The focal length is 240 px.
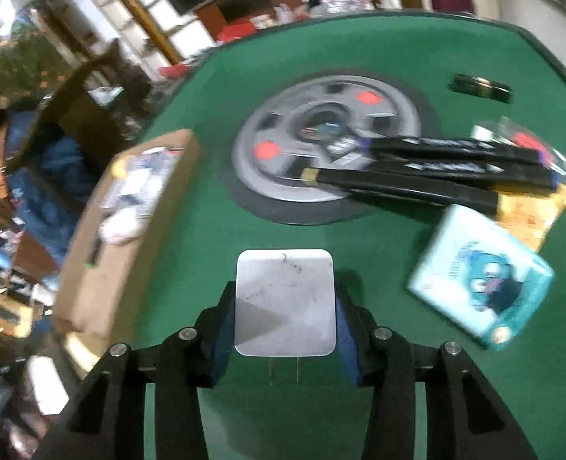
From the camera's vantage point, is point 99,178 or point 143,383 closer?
point 143,383

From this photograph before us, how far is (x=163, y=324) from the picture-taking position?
197 millimetres

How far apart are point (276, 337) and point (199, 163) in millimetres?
248

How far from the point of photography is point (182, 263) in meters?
0.22

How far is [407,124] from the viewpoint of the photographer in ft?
0.64

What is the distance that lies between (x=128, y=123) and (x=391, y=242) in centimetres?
186.5

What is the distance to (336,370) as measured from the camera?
0.13m

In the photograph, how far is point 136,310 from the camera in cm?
21.0

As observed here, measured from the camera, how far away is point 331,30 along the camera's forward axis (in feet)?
1.19

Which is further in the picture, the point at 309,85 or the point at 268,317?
the point at 309,85

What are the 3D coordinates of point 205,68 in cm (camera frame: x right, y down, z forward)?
(-19.6, -40.3, 49.5)

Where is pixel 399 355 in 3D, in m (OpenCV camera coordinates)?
(0.037, 0.040, 0.064)

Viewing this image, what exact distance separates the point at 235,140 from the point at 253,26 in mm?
2187

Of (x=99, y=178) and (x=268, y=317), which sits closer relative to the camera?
(x=268, y=317)

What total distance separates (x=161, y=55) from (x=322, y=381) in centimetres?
314.5

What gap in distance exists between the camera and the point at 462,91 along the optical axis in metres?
0.18

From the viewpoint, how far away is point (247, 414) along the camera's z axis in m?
0.14

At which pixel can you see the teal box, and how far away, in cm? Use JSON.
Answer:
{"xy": [482, 276], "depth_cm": 9.6}
